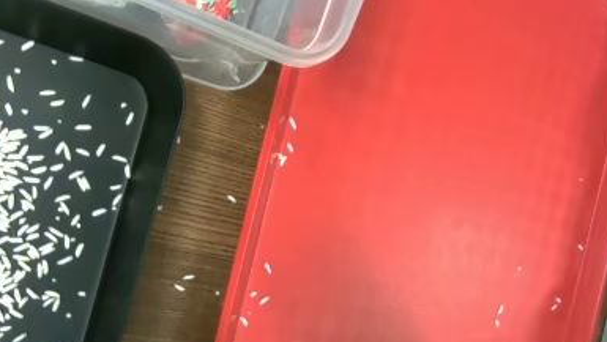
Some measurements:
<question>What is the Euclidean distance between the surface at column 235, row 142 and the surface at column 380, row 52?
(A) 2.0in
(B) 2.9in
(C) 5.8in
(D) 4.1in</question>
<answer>(D)</answer>
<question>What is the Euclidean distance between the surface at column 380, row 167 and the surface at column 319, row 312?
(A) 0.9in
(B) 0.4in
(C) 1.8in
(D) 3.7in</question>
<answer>(D)</answer>
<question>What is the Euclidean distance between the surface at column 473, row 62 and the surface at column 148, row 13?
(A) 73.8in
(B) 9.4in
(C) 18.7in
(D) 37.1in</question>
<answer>(B)</answer>
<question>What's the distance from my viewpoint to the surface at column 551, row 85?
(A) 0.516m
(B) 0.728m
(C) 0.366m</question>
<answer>(C)</answer>
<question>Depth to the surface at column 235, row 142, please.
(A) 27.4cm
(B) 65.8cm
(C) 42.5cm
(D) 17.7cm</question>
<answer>(A)</answer>
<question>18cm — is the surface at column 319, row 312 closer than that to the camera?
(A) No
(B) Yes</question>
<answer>(A)</answer>
